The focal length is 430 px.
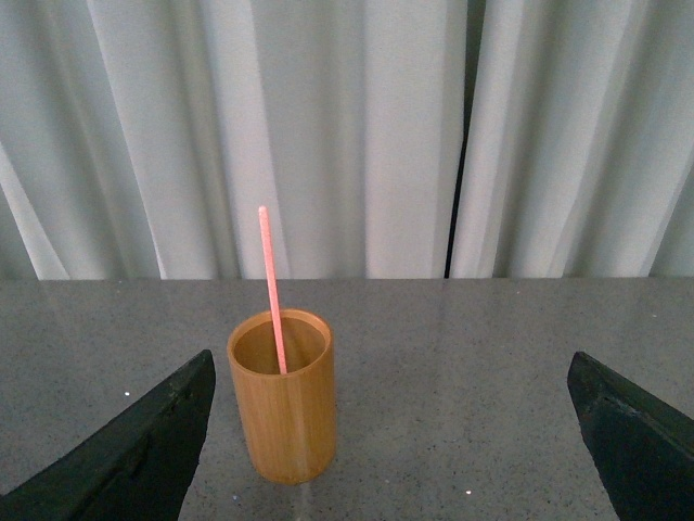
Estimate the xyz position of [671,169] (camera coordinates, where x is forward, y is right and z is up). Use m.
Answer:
(0.570, 0.432, 0.128)

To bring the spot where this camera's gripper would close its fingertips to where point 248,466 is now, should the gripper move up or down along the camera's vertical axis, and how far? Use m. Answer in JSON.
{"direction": "down", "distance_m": 0.156}

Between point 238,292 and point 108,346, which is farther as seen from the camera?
point 238,292

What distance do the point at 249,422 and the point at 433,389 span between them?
21.0 centimetres

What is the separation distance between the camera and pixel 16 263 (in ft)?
2.202

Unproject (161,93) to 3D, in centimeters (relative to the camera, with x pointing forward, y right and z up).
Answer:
(51.8, -22.6, 20.8)

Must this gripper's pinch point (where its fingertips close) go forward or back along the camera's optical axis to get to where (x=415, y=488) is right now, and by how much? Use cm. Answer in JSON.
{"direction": "forward", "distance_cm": 26.3}

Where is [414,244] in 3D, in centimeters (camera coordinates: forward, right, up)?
(62.8, 9.7, 3.1)

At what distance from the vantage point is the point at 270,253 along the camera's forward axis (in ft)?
1.170

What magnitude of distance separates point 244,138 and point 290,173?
0.071 meters

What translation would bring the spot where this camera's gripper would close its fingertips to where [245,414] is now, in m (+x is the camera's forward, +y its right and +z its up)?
(0.233, -0.087, -0.092)

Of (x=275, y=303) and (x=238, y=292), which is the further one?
(x=238, y=292)

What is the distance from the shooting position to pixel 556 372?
1.572 ft

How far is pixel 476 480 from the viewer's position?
0.370 metres

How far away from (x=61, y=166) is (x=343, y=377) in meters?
0.465

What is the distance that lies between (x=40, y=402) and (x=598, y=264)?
2.547 feet

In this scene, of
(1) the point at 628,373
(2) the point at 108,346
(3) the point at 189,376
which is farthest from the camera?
(2) the point at 108,346

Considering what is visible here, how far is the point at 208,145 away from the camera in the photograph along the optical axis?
1.946ft

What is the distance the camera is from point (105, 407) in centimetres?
44.2

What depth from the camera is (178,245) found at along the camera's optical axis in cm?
62.6

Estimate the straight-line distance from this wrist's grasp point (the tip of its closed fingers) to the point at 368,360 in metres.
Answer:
0.410

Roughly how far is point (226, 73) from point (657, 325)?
62.7cm

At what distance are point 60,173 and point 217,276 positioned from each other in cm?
25.2

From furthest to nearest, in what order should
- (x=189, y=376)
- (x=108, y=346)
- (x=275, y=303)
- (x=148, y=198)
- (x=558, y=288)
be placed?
(x=558, y=288), (x=148, y=198), (x=108, y=346), (x=275, y=303), (x=189, y=376)

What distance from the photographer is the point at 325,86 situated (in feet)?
1.767

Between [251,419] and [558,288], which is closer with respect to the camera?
[251,419]

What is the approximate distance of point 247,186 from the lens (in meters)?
0.582
